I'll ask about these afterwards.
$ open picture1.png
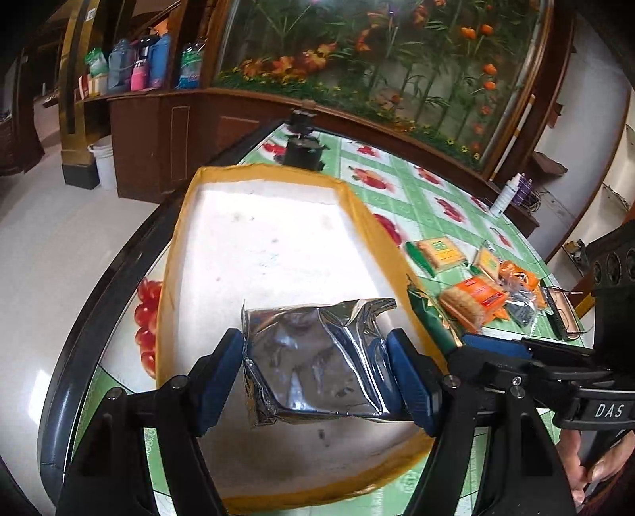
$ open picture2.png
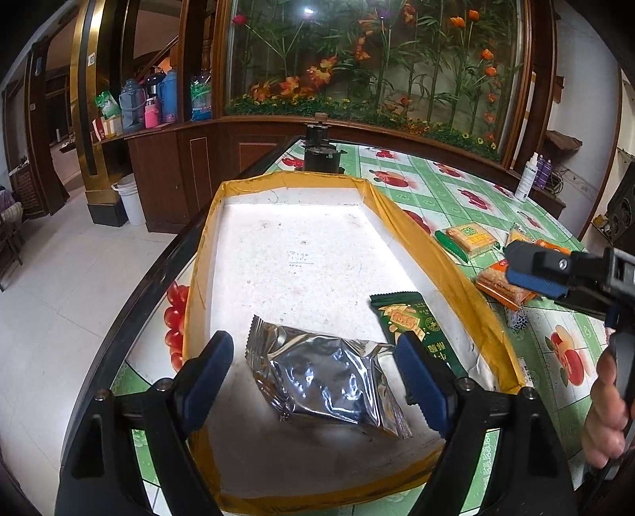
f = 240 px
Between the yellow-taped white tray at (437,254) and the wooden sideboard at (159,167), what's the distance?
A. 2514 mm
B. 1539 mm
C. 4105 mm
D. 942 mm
B. 1539 mm
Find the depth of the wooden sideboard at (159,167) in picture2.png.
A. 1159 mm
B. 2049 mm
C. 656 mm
A. 1159 mm
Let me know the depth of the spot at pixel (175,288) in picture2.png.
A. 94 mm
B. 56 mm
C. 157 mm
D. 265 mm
C. 157 mm
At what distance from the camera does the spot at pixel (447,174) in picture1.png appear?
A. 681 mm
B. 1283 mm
B. 1283 mm
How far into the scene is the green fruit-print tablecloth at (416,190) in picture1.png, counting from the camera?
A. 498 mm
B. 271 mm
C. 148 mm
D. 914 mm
A. 498 mm
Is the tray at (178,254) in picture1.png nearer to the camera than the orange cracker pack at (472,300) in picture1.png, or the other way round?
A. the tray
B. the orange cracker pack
A. the tray
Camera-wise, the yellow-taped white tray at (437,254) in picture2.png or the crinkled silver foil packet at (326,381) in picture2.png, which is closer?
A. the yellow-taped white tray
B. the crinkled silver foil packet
B. the crinkled silver foil packet
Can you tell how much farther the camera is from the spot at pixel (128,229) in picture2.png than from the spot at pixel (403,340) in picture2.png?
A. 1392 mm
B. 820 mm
A. 1392 mm
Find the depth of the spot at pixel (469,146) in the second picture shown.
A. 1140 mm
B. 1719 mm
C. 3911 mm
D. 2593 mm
A. 1140 mm
